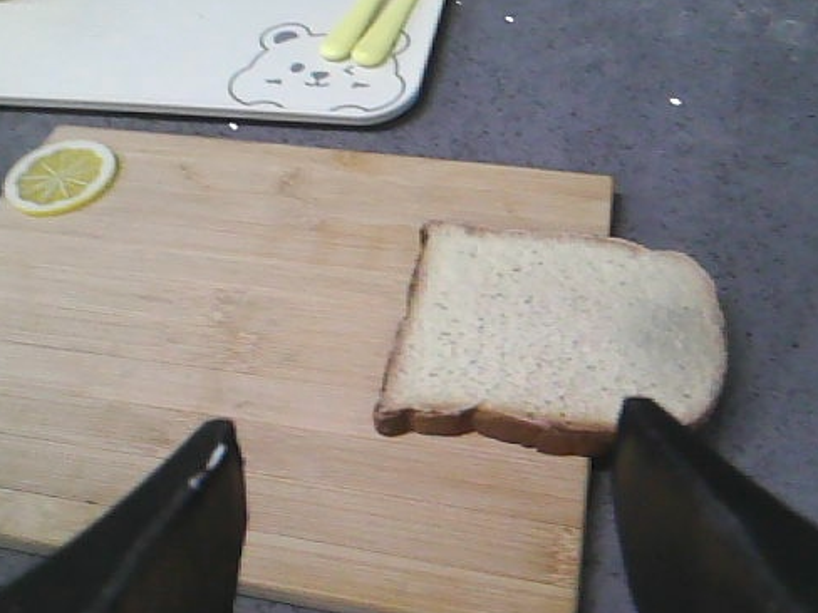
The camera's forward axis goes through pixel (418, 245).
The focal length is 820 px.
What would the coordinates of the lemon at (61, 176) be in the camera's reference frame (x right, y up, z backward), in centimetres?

-19.6, 3.8, -45.5

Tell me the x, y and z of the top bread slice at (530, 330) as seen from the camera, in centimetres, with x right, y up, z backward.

4.8, -3.7, -35.5

